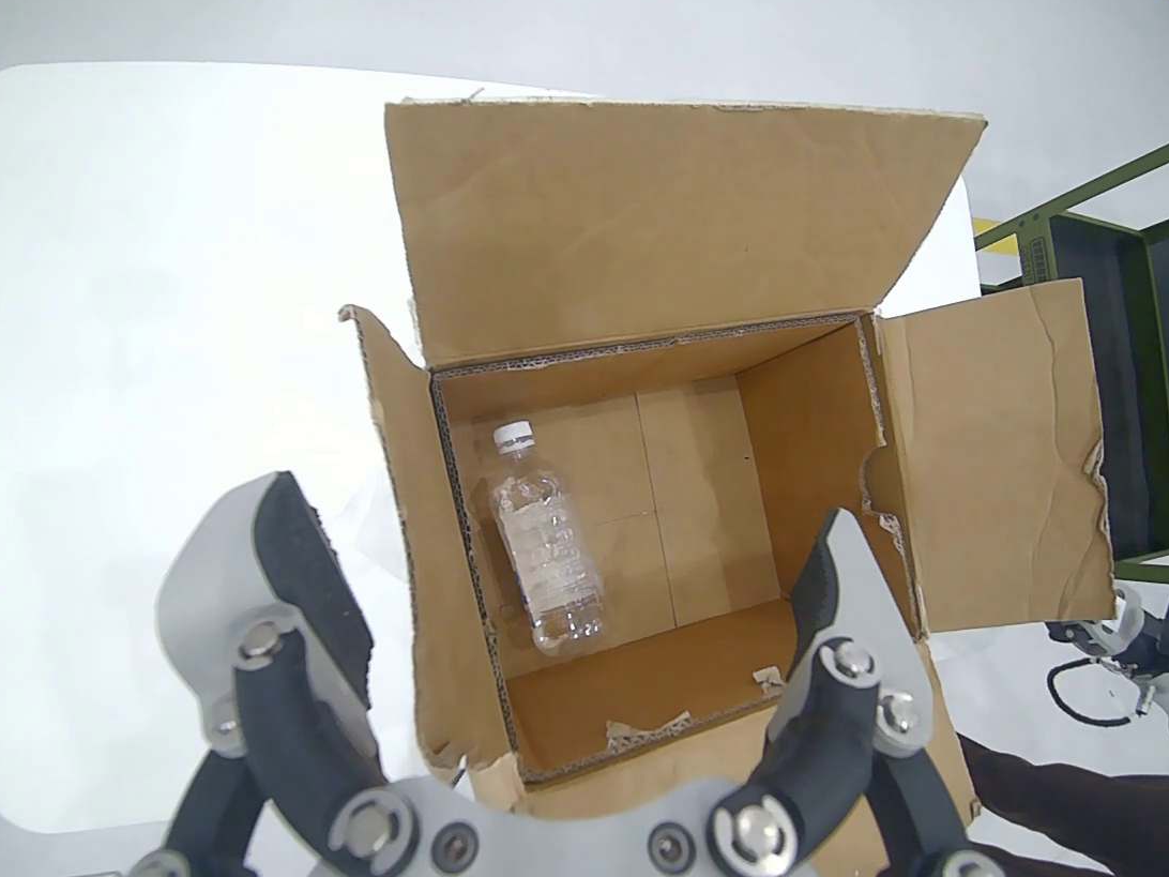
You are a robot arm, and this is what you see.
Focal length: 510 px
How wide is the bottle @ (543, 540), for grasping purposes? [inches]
2.4 inches

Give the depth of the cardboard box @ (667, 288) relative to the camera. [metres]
0.279 metres

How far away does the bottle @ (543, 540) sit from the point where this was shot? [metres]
0.401 metres

